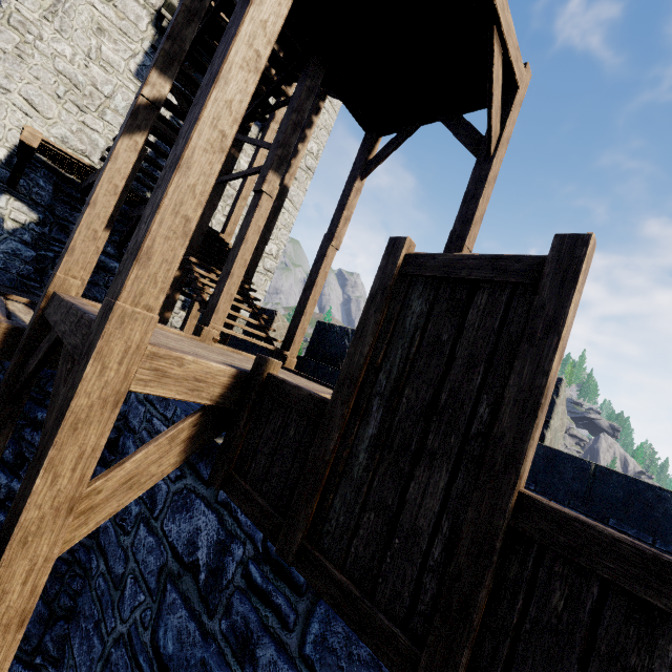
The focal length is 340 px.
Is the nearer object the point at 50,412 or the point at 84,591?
the point at 50,412

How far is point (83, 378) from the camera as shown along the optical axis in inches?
79.6

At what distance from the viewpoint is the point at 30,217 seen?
8781mm

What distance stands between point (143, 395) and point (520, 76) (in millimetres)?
7327

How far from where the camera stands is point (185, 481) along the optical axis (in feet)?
10.4

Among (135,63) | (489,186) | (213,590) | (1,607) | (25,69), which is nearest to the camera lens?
(1,607)

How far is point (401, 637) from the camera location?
156cm

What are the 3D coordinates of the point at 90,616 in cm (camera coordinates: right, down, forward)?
(-254, 291, 348)

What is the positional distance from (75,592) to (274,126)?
468 inches

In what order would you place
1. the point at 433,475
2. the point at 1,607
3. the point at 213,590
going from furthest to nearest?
1. the point at 213,590
2. the point at 1,607
3. the point at 433,475

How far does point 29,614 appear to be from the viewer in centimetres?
205

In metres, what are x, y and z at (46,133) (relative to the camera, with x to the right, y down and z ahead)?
(-7.51, -5.25, 8.73)

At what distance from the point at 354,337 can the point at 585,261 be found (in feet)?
4.28

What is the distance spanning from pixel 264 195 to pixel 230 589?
5527mm

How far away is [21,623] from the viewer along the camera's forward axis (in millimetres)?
2029

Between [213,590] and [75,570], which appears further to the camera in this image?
[75,570]

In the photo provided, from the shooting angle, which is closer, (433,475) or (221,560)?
(433,475)

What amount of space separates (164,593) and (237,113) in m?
3.85

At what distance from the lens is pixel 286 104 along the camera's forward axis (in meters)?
6.75

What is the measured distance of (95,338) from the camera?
6.93 ft

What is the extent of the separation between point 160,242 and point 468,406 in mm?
2111

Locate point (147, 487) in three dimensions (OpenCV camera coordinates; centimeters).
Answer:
(-139, 112, 249)

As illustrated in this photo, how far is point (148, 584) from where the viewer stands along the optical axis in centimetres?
302
